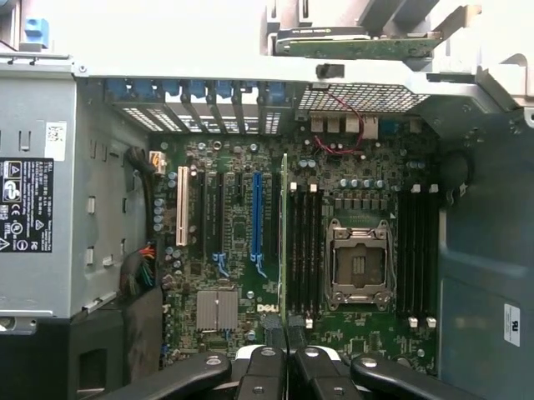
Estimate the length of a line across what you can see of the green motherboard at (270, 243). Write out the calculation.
Physical size: about 29.6 cm
Edges: (163, 243), (425, 245)
Size in pixels = sqrt((425 - 163)^2 + (245 - 243)^2) = 262 px
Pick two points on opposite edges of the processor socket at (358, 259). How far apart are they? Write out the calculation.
Physical size: about 8.4 cm
Edges: (358, 302), (359, 227)
Size in pixels = sqrt((359 - 358)^2 + (302 - 227)^2) = 75 px
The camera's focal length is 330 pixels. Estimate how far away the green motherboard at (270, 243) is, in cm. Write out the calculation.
Distance = focal length * physical size / size in pixels = 330 * 29.6 / 262 = 37.3 cm
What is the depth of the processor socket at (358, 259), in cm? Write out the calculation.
Distance = focal length * physical size / size in pixels = 330 * 8.4 / 75 = 37.0 cm
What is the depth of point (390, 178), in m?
0.375
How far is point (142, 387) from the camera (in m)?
0.076
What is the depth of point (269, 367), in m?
0.089
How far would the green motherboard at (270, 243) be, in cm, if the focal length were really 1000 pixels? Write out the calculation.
Distance = focal length * physical size / size in pixels = 1000 * 29.6 / 262 = 113.0 cm
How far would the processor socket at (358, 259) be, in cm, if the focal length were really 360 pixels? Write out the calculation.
Distance = focal length * physical size / size in pixels = 360 * 8.4 / 75 = 40.3 cm
